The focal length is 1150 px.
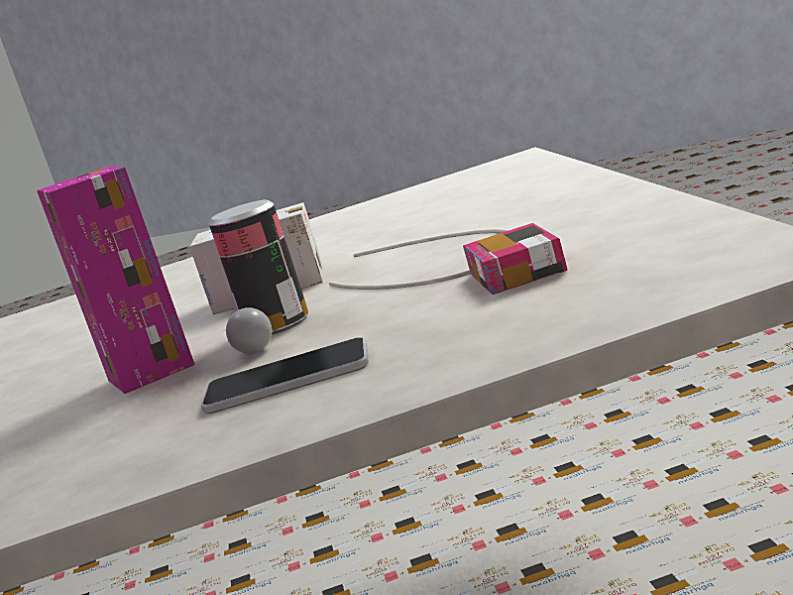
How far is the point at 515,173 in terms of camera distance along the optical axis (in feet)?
5.102

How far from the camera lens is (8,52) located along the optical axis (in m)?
6.267

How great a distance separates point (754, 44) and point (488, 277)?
354.2 centimetres

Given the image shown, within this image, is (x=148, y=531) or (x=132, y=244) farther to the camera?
(x=132, y=244)

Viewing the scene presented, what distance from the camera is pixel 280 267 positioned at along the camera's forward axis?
1105 mm

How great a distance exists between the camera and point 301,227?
49.13 inches

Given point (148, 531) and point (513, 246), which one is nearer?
point (148, 531)

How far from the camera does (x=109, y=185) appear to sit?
1.039 m

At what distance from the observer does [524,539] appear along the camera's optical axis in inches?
73.92

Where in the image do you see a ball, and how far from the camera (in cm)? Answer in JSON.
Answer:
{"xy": [249, 330], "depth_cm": 104.8}

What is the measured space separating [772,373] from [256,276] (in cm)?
142.7

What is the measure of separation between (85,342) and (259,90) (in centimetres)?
429.4

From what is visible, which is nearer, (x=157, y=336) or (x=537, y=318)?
(x=537, y=318)

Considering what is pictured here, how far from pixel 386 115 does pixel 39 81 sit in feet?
7.235

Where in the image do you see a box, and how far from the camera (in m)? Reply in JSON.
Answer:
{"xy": [116, 277], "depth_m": 1.050}

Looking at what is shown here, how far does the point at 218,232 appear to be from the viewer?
3.590 feet

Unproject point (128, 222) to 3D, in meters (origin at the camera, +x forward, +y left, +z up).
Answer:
(1.050, 0.246, 0.069)

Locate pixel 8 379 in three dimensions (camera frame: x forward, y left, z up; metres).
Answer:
(1.258, 0.426, -0.090)

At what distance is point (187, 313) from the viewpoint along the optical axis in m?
1.311
